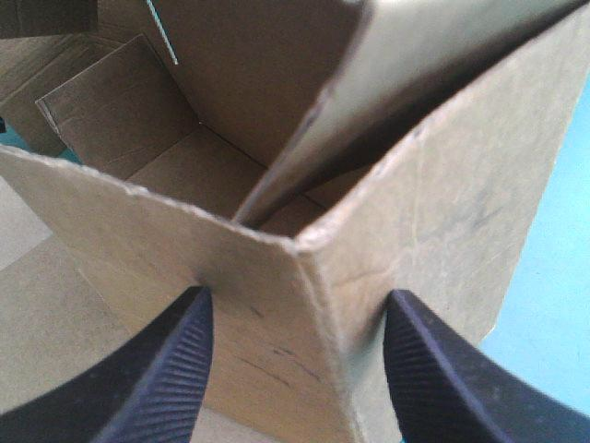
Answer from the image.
- Guess how far pixel [386, 190] is from the lens.
- 9.4 cm
- I'd like the distance from the camera to pixel [427, 217].
- 11.6 cm
- Say the depth of pixel [339, 246].
- 8.8 cm
- Find the depth of pixel [135, 369].
- 7.9 cm
- Estimate the distance that separates pixel [427, 217] and pixel [176, 385].
- 7.0 cm
- how much behind pixel [176, 385] is pixel [252, 153]
- 26.6 cm
- So how far is pixel [135, 369] from pixel [339, 246]?
- 4.3 cm
- Estimate how far from the lens pixel [541, 219] is.
- 31.1 cm
